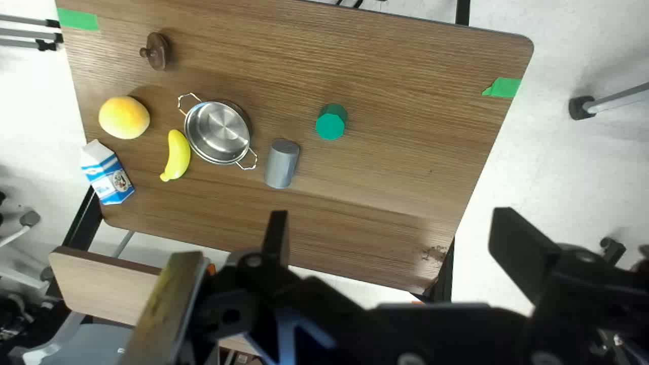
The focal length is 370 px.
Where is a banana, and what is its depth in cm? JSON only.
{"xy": [179, 145], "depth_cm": 57.7}
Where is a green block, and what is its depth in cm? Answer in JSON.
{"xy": [330, 123], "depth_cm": 48.5}
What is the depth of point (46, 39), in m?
1.323
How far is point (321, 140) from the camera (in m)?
0.551
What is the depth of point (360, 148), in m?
0.548
